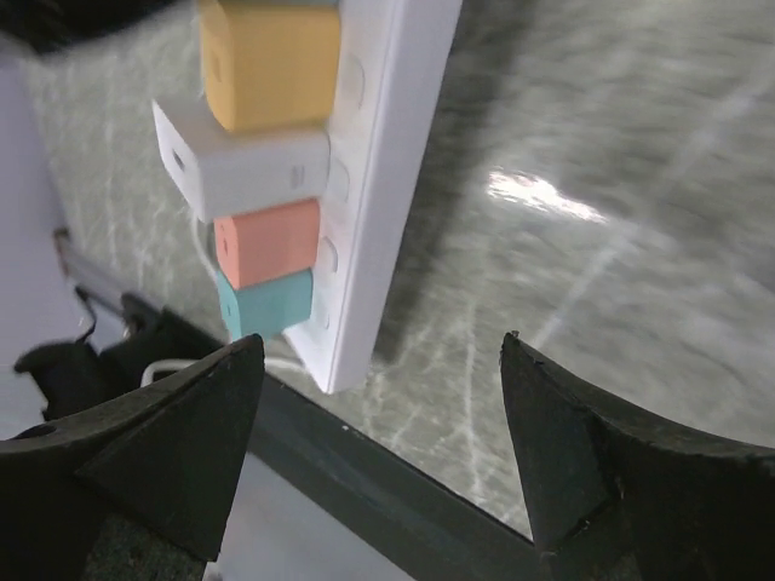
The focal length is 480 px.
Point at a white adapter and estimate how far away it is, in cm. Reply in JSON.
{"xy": [227, 174], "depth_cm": 16.9}
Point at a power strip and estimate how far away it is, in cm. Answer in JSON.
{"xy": [396, 41], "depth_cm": 15.1}
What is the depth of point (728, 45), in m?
0.15
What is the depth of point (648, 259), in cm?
19.2
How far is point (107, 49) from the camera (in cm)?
39.1
